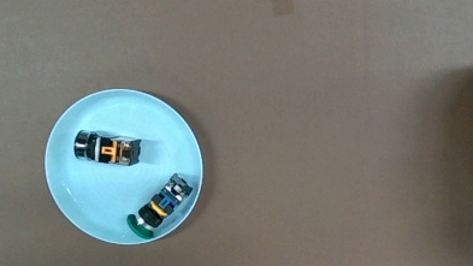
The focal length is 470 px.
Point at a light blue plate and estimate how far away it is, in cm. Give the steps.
Pixel: (95, 194)
Endpoints: (45, 166), (202, 166)
Apparent size = 202 - 45 = 157 px
True size: about 18.8 cm
Distance = focal length * true size / apparent size = 470 * 18.8 / 157 = 56.3 cm
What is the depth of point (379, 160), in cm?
56.5
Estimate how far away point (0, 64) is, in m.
0.547
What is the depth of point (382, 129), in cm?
55.9
